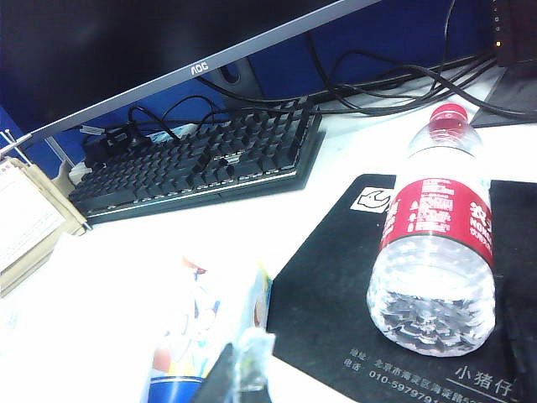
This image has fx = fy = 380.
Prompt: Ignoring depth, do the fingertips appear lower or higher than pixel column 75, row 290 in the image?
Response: lower

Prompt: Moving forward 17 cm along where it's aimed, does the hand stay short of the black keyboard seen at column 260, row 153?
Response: yep

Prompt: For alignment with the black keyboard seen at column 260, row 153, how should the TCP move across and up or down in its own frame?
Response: left: 1.2 cm; down: 9.2 cm

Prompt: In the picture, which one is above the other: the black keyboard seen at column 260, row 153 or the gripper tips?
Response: the black keyboard seen at column 260, row 153

